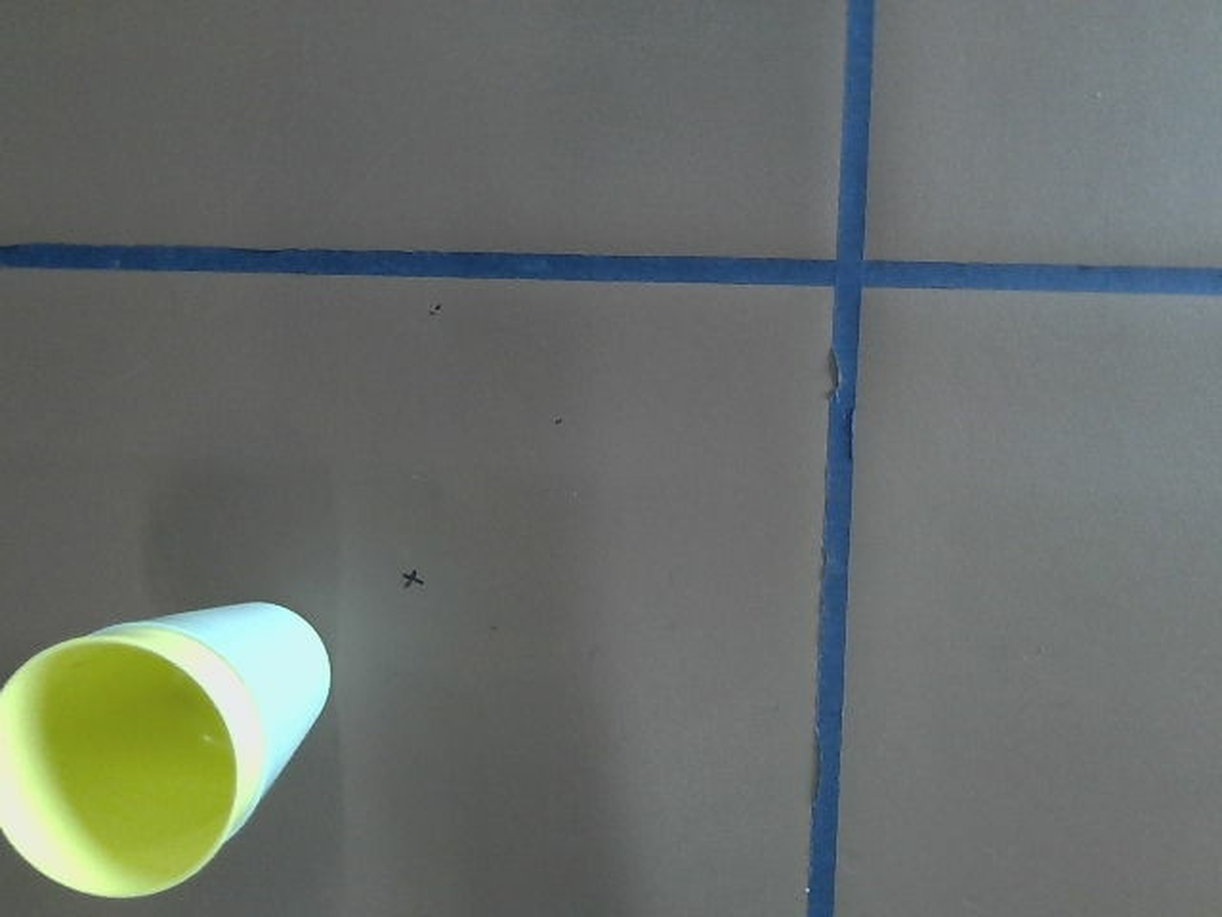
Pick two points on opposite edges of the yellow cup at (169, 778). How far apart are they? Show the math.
True size ≈ 7.4 cm
Edges: (144, 621), (186, 878)
Size in pixels = √((186 - 144)² + (878 - 621)²) = 260 px
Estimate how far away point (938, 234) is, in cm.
33.3
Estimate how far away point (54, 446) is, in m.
0.353
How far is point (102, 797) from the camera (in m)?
0.283
